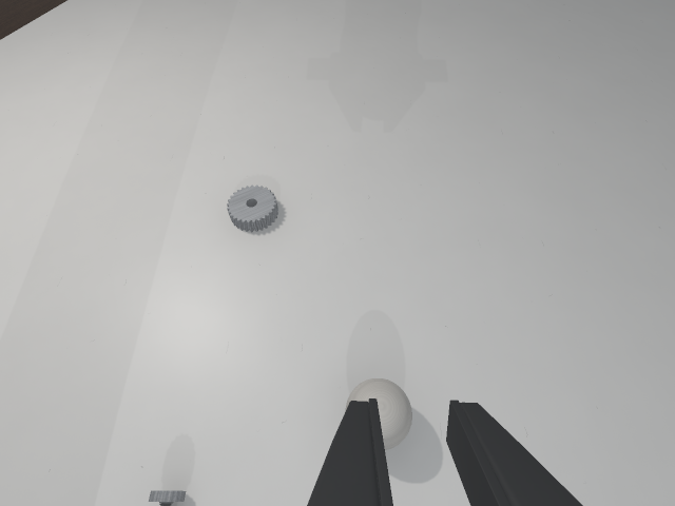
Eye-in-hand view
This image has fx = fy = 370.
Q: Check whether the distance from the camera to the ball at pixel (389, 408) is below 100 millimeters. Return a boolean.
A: False
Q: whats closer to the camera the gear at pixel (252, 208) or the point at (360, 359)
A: Closer: the point at (360, 359)
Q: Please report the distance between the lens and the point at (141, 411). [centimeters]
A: It's roughly 24.9 centimeters from the lens.
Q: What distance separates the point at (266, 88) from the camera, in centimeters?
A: It's roughly 45.4 centimeters from the lens.
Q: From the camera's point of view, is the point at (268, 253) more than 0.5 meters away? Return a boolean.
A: False
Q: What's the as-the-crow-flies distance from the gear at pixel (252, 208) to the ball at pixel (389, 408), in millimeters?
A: I get 204 millimeters.
